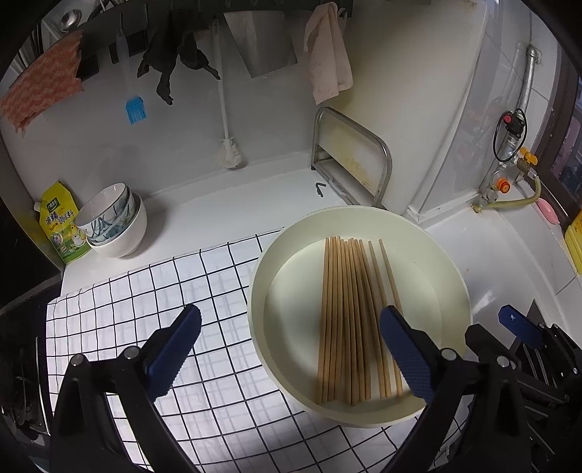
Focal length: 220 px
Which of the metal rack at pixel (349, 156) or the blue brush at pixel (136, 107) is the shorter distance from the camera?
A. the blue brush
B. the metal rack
A

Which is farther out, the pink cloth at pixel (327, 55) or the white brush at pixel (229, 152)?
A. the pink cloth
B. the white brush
B

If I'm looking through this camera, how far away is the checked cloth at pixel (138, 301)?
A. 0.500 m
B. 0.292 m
B

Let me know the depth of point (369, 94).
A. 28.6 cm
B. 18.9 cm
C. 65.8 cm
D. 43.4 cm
A

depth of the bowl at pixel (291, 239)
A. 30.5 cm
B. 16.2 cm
A

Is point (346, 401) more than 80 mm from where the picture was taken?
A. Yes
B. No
A

